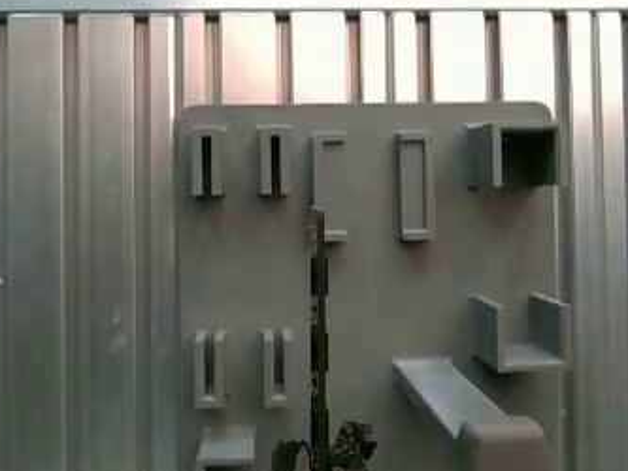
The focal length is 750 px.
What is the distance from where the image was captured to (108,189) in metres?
0.409

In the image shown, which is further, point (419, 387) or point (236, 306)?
point (236, 306)

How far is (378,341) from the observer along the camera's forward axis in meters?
0.422

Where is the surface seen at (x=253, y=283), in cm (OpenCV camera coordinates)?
(-3.3, 2.6, 41.3)

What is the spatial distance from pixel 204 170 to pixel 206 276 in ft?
0.193

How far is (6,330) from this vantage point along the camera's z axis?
410mm

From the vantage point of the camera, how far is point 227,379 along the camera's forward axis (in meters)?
0.415

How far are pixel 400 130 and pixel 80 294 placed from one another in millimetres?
199

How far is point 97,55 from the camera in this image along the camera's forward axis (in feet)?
1.329

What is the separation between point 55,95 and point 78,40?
33 millimetres

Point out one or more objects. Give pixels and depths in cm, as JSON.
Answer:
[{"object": "ribbed aluminium table", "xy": [46, 266], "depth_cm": 40.9}, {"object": "flat grey plastic holder plate", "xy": [385, 302], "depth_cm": 42.0}]

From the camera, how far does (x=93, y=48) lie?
40.5cm

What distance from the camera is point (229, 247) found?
41.1 centimetres

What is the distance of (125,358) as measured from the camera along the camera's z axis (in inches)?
16.38

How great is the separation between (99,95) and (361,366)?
20.9cm

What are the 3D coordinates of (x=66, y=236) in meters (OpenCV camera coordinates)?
(-0.137, 0.000, 0.408)

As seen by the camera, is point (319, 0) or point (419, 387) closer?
point (419, 387)
